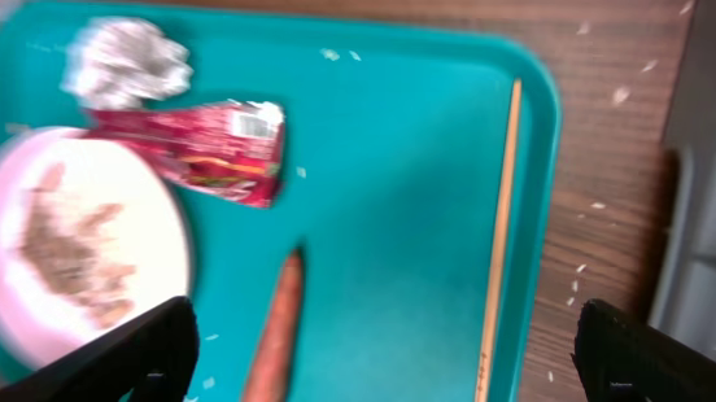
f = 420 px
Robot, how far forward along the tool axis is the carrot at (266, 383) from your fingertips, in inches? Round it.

5 in along the approach axis.

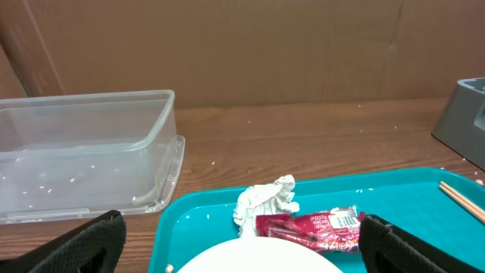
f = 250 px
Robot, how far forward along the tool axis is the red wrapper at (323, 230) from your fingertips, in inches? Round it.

5 in along the approach axis.

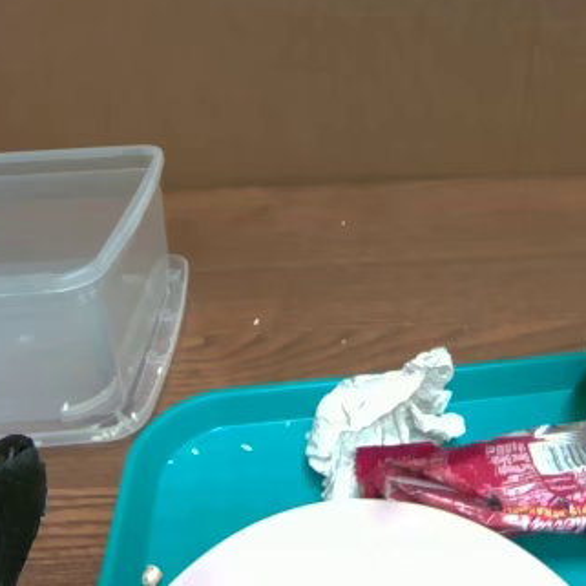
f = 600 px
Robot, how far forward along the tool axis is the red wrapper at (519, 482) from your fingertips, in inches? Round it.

5 in along the approach axis.

